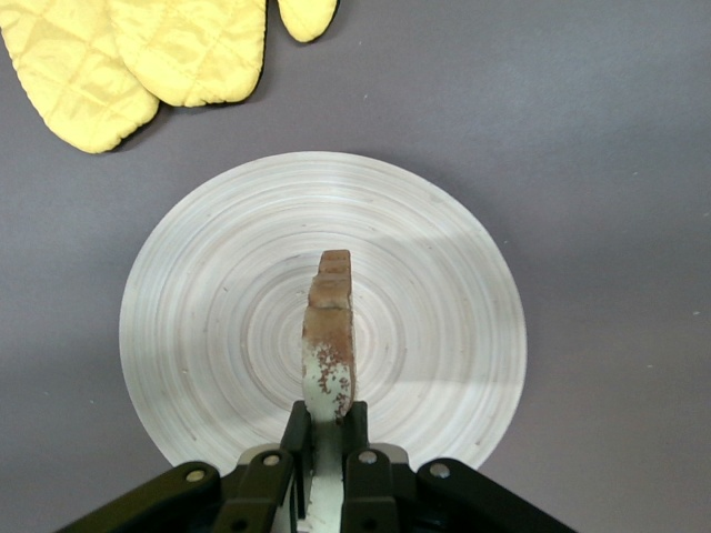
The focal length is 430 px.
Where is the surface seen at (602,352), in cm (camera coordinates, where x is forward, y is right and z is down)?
(35.9, 20.6, 7.1)

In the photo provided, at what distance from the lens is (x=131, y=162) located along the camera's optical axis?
0.33 meters

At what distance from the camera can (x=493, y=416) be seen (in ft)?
1.06

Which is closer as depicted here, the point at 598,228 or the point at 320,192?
the point at 320,192

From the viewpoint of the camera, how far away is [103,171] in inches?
13.06

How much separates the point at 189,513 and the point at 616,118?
14.26 inches

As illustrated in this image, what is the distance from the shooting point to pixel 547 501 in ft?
1.28

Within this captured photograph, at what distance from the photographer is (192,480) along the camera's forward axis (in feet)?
0.35

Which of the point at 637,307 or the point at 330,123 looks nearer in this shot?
the point at 330,123

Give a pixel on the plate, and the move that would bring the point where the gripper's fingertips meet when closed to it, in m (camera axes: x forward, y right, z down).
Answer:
[201,322], offset (0.167, -0.110, -0.018)

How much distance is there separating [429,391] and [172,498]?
0.842ft

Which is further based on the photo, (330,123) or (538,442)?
(538,442)

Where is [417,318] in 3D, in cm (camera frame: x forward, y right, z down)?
(32.6, 4.5, 3.8)

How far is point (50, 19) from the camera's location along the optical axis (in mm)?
295

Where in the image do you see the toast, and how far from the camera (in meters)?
(330, 334), 0.144 meters

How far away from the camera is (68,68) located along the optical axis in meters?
0.30

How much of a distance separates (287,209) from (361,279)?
0.08 m

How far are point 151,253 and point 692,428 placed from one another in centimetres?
46.9

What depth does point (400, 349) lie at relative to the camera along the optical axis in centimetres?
33.5
